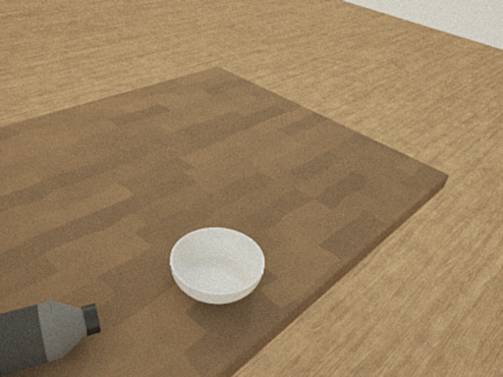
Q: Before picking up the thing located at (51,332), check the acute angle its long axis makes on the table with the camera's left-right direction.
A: 26°.
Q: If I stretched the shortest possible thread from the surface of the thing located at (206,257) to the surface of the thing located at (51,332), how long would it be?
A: 89 mm.
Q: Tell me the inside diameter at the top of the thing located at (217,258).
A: 107 mm.
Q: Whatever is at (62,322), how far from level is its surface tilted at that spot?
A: 41°.
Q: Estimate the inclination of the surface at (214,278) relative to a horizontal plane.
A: 0°.
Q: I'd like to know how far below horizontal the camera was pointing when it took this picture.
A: 35°.
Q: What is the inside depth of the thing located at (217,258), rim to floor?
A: 32 mm.
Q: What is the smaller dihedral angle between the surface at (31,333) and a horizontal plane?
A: 35°.
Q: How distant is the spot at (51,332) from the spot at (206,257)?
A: 209 mm.
